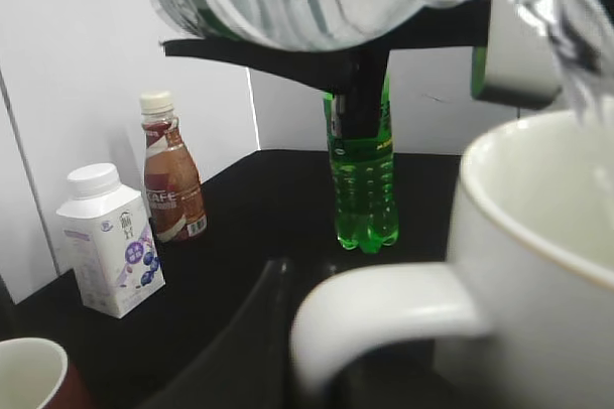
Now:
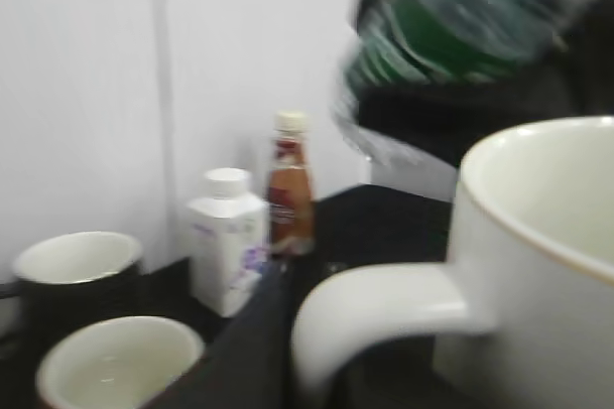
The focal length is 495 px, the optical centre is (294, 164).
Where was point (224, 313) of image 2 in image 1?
[119, 314]
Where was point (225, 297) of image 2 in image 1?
[116, 297]
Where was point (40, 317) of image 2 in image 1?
out of view
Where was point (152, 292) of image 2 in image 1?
[38, 311]
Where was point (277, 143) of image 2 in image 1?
[149, 127]
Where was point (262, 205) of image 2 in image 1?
[139, 194]
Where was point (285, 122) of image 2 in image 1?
[153, 104]
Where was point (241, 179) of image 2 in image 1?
[108, 173]
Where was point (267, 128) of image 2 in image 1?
[135, 114]
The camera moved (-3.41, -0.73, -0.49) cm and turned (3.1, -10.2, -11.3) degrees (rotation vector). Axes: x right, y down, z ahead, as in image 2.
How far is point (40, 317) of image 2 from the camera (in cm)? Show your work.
In image 1: out of view, so can't triangulate
Depth by eye ≈ 33.2 cm
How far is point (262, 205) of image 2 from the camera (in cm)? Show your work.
In image 1: (139, 194)
Lens distortion: small
Without the rotation = (139, 194) rotated by (-3.1, 10.2, 11.3) degrees = (225, 198)
Shift in x = 225 − 262 = -37 px
Pixels from centre = 225 − 294 = -69 px
Depth = (focal length × move right − pixels from centre × move ahead) ÷ shift = (495 × (-3.41) − (-69) × (-0.49)) ÷ (-37) = (-1687.95 − 33.81) ÷ (-37) = -1721.76 ÷ (-37) = 46.5 cm
